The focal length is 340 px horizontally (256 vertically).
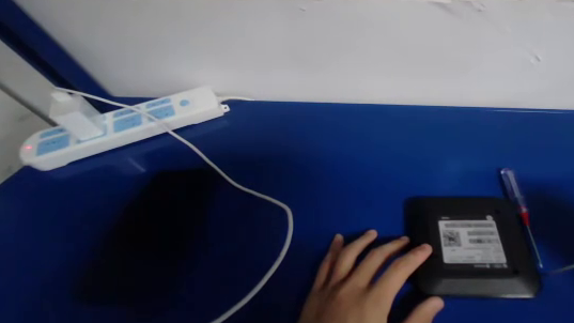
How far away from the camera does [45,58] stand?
0.59 metres

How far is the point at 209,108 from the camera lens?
22.16 inches

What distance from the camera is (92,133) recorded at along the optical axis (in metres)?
0.55

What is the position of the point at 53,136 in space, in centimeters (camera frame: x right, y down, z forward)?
(-31.0, -6.0, 58.7)

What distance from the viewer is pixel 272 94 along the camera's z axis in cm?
54.8

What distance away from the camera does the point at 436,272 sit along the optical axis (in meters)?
0.34

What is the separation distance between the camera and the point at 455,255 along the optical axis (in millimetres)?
337

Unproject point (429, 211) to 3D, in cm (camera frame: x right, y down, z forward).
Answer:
(14.9, 7.1, 36.8)

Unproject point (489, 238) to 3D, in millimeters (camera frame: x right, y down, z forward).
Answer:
(197, 102, 336)

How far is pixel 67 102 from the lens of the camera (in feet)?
1.72

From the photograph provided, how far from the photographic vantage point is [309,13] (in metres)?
0.38

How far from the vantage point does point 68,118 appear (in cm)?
52.7
